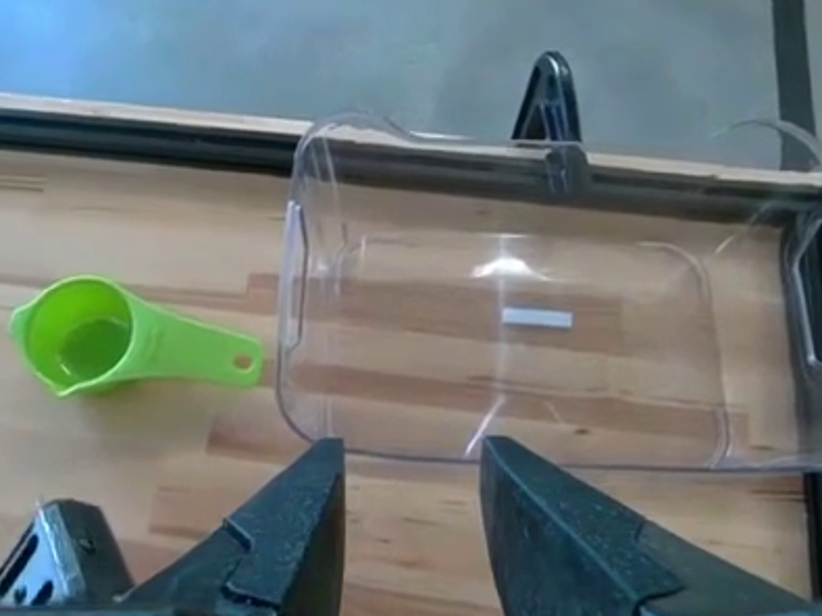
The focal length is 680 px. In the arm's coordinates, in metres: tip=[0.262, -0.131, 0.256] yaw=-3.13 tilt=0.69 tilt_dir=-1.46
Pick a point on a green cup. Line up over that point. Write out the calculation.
Green cup: at (94, 338)
Spot straight below the gripper: (417, 546)
Error right in the image ≈ -0.189 m
Error up in the image ≈ 0.117 m
Image right, in the arm's axes = (cos(yaw), sin(yaw)) = (cos(-3.13), sin(-3.13)) = (-1.000, -0.012)
Image up, in the arm's axes = (-sin(yaw), cos(yaw)) = (0.012, -1.000)
Move = error right × image right + error up × image up = -0.189 × (-1.000, -0.012) + 0.117 × (0.012, -1.000) = (0.190, -0.115) m
Target = tip + move = (0.262, -0.131) + (0.190, -0.115) = (0.452, -0.246) m
Distance to move = √(0.190² + (-0.115)²) = 0.222 m
Lined up before the move (within 0.02 m)? 0.222 ≥ 0.02, so no
